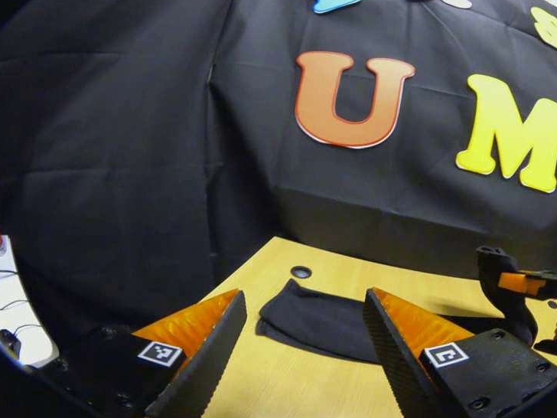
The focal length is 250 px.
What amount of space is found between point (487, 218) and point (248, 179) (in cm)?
69.8

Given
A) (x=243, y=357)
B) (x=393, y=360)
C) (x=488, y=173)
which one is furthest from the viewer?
(x=488, y=173)

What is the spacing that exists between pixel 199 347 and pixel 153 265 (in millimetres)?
760

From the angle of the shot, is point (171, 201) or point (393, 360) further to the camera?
point (171, 201)

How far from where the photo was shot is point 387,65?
473 millimetres

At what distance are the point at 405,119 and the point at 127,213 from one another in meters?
0.813

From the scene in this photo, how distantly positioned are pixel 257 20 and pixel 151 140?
0.511 meters

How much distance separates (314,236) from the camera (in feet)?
2.306

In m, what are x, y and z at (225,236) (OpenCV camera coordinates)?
(-0.180, 0.106, 0.807)

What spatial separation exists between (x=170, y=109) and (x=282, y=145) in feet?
1.151

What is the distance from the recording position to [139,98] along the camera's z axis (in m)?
0.534

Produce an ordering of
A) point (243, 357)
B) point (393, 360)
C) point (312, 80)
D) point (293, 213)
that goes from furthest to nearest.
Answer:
point (293, 213), point (312, 80), point (243, 357), point (393, 360)

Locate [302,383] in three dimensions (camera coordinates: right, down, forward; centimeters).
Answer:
(2.5, 32.9, 30.6)

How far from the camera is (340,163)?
59.8 cm

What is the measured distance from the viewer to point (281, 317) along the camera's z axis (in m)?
0.433

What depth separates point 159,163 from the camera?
2.102ft

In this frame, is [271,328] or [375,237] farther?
[375,237]

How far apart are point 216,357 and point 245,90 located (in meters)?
0.695

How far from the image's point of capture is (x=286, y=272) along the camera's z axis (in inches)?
23.62

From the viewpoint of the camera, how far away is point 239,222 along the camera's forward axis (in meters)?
0.790

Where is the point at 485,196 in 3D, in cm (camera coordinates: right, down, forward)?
(51.9, -3.1, 45.7)

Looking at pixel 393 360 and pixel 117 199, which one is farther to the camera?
pixel 117 199

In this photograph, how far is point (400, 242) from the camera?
596mm
